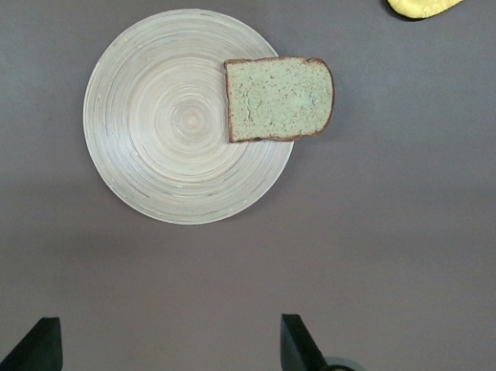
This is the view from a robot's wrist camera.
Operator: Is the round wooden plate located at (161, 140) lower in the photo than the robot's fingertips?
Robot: no
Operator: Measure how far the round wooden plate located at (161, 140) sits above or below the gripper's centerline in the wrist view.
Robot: up: 92 millimeters
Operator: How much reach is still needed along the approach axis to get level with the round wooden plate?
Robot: 402 millimeters
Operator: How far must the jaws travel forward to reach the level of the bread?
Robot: 346 millimeters
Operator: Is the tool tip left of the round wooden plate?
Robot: no
